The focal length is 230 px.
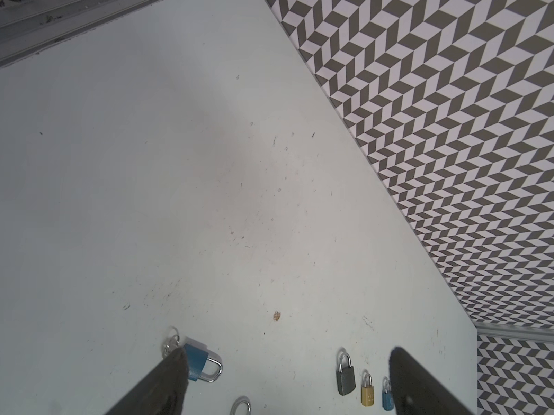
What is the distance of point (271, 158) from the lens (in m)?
0.345

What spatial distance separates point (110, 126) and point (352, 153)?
40.2cm

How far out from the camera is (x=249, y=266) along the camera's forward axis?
283 mm

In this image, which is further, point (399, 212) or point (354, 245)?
point (399, 212)

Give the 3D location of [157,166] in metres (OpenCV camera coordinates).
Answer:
(-0.121, -0.037, 0.246)

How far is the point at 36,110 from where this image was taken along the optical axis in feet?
0.662

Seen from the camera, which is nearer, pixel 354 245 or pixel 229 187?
pixel 229 187

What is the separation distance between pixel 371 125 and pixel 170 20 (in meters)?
0.384

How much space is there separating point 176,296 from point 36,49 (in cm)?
22.6

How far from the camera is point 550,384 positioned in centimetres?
58.2

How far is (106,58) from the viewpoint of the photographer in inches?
9.58

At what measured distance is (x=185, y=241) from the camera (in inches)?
9.60

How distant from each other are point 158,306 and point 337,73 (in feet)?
1.545

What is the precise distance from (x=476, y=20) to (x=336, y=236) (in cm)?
34.6

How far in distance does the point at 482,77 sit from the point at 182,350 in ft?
1.694

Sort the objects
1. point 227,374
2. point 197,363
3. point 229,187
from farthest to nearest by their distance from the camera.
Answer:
point 229,187 → point 227,374 → point 197,363

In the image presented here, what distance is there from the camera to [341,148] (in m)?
0.461

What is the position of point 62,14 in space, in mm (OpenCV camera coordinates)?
(-198, -166, 242)

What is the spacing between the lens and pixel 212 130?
0.296 metres

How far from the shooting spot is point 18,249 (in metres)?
0.174

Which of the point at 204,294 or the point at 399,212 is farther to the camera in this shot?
the point at 399,212

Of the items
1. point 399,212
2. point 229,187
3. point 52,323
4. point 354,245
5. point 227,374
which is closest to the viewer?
point 52,323

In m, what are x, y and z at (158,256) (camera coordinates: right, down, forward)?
(-0.114, 0.047, 0.226)
